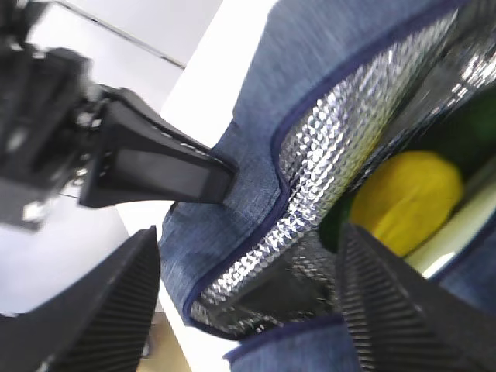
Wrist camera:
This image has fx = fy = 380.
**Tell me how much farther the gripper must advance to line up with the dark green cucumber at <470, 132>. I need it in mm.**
Roughly 101 mm.

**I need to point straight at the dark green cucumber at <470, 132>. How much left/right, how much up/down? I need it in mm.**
127 mm to the right and 5 mm up.

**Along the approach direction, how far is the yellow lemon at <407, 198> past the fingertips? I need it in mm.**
Roughly 56 mm.

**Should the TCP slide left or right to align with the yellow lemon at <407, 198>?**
Right.

